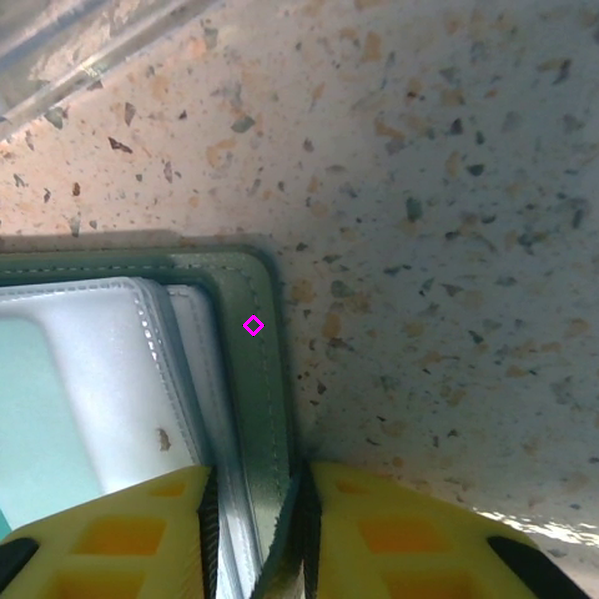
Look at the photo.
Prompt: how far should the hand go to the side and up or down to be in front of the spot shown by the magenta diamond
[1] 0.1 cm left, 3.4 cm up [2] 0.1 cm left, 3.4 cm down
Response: 1

